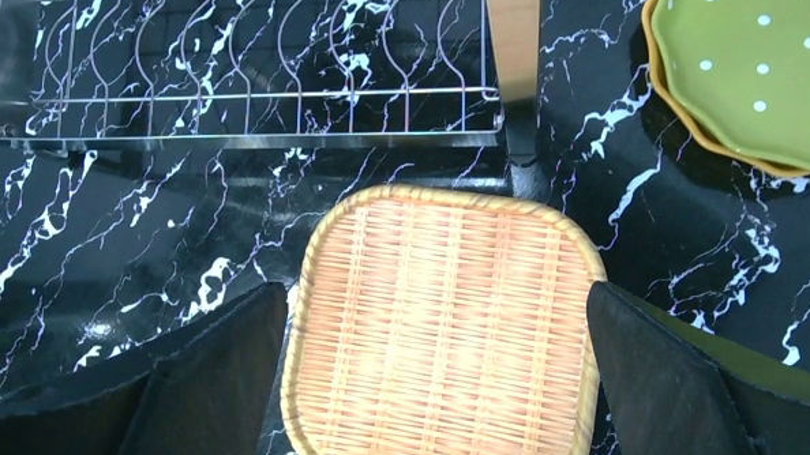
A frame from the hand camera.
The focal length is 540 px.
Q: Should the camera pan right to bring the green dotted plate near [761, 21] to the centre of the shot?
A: Yes.
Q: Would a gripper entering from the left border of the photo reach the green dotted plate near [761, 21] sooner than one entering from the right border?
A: No.
